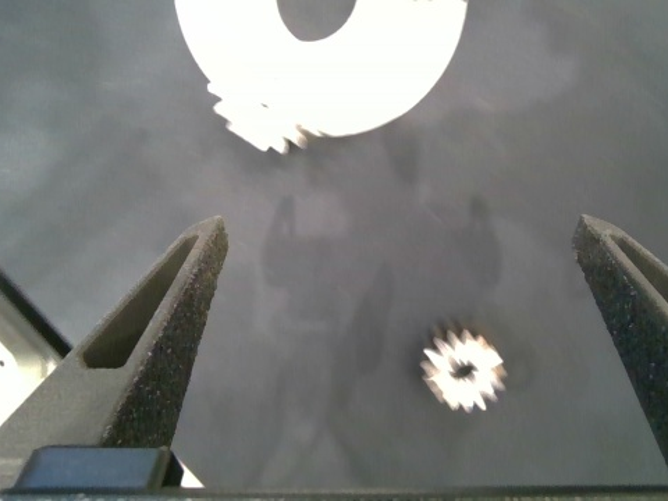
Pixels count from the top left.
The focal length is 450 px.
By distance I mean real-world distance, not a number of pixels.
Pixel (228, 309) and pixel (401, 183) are 5.0 in apart.
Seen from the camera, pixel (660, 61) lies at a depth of 8.5 in.
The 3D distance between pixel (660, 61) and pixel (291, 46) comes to 7.3 in.
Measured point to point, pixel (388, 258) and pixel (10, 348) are 11.8 in apart.
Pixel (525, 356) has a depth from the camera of 10.2 in.
